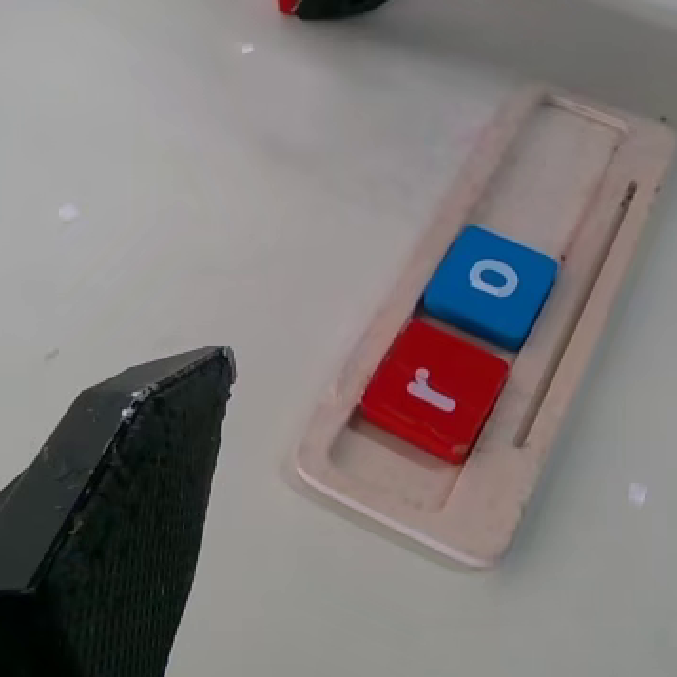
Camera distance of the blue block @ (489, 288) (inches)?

8.5 in

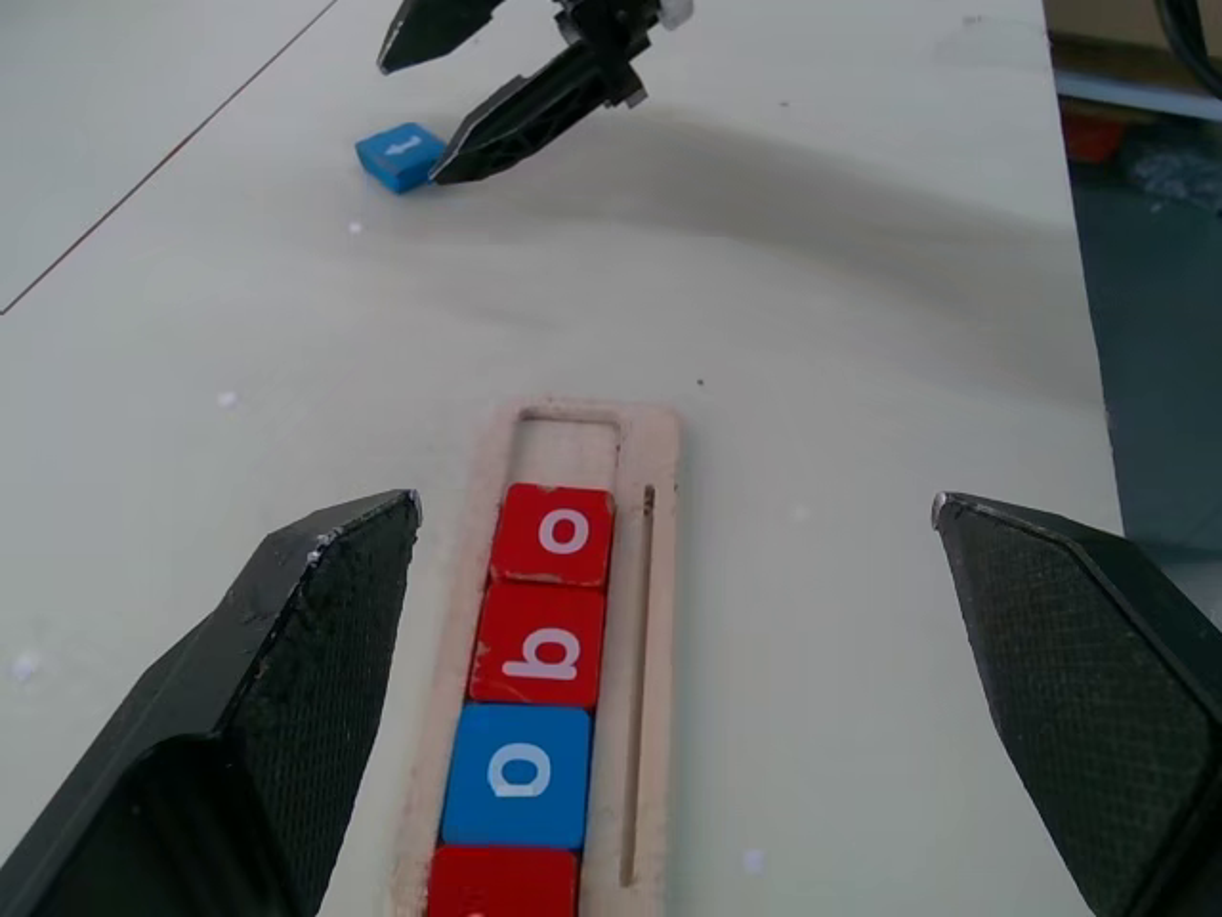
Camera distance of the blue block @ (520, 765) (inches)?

6.8 in

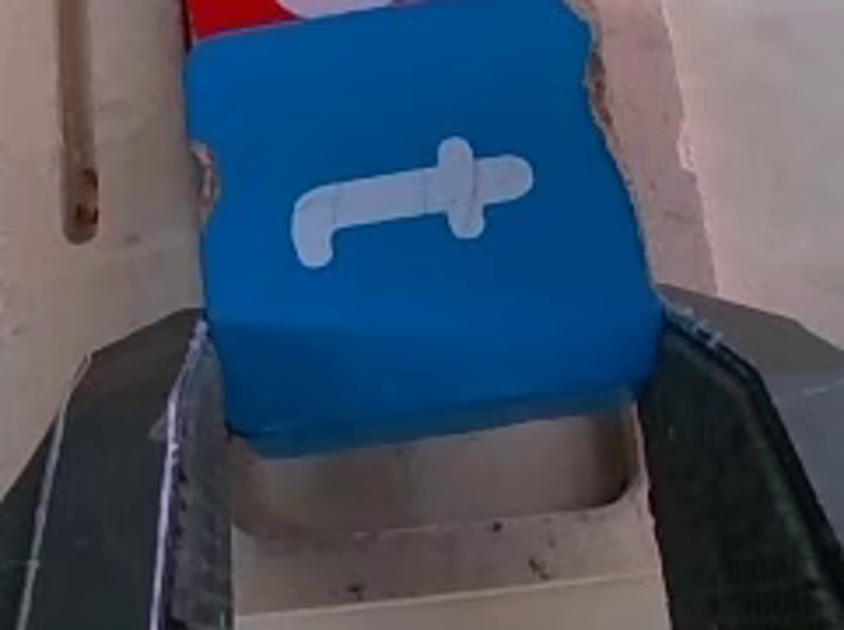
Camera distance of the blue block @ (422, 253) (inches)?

3.8 in

